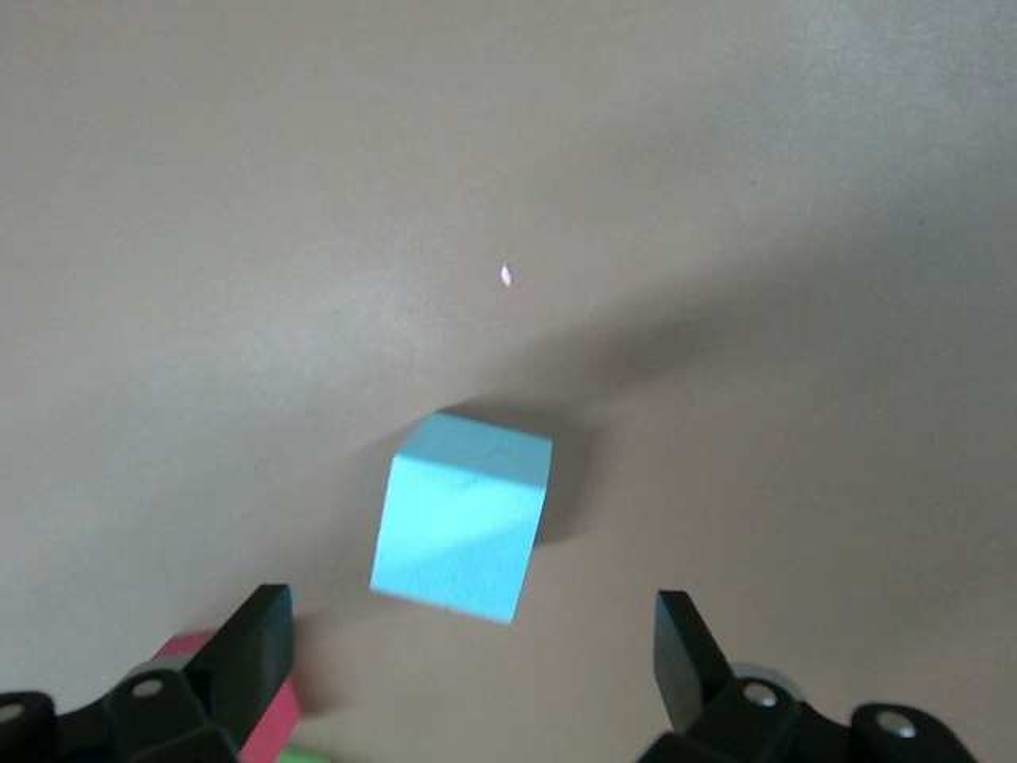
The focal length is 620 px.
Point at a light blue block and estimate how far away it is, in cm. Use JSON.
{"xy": [467, 480], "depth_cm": 23.4}
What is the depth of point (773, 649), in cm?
30.7
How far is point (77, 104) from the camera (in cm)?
27.2
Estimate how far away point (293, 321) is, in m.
0.29
